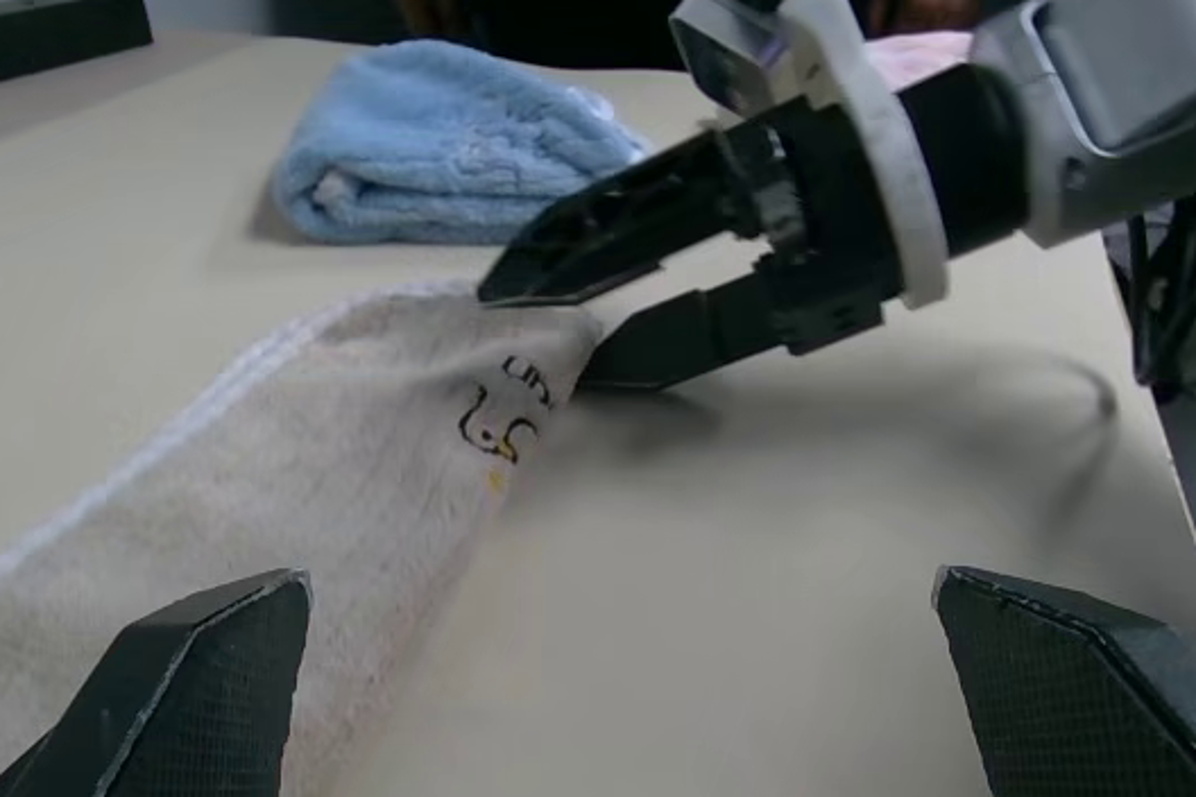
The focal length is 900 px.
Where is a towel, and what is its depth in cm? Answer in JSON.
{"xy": [433, 143], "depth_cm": 38.9}
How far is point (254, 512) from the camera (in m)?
0.233
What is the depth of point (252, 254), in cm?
38.2
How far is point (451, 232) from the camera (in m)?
0.392
